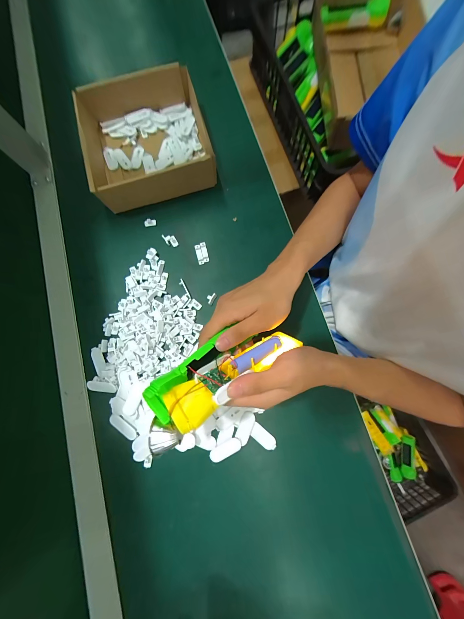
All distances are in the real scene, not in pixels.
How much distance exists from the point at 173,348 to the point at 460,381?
0.356m

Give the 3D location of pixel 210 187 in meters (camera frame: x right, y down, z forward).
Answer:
(-0.040, -0.228, 0.431)

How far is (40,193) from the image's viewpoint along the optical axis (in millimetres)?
440

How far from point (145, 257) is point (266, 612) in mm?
542

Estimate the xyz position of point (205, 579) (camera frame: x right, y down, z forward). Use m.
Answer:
(-0.036, 0.368, 0.313)

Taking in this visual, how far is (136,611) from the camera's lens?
0.296 m

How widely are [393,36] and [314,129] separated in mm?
333

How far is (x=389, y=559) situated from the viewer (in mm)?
321

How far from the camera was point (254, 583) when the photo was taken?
0.313 meters

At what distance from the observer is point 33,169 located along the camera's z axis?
42.2cm

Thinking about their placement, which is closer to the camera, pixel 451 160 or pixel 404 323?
pixel 451 160

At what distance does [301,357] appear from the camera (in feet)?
0.757

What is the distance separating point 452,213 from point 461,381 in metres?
0.169

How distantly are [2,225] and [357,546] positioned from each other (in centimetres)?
82.1

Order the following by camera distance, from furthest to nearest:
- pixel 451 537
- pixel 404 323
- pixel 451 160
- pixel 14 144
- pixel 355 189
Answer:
1. pixel 451 537
2. pixel 14 144
3. pixel 355 189
4. pixel 404 323
5. pixel 451 160

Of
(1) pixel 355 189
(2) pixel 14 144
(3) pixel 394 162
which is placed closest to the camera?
(3) pixel 394 162

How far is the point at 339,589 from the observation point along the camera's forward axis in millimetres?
315

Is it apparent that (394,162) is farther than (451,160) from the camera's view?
Yes

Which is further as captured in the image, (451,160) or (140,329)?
(140,329)

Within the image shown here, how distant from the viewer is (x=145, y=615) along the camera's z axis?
0.298 meters

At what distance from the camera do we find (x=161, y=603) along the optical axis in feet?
0.998

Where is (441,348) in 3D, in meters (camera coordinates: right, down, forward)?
(0.225, 0.042, 0.247)

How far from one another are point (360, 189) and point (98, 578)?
26.34 inches
